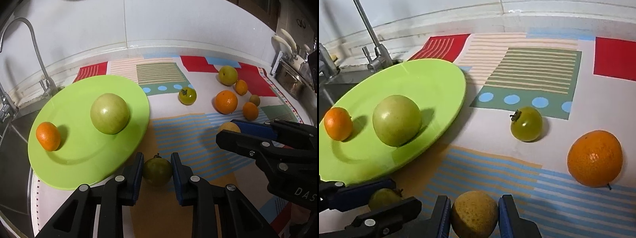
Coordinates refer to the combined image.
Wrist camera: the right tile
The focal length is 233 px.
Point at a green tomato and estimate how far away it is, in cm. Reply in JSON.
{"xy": [526, 124], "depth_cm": 18.8}
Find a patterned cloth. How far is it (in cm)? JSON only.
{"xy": [546, 68], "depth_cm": 27.1}
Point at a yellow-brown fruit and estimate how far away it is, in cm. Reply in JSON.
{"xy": [474, 217], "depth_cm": 11.0}
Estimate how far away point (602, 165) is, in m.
0.133
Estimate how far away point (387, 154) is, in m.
0.221
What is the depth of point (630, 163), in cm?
15.7
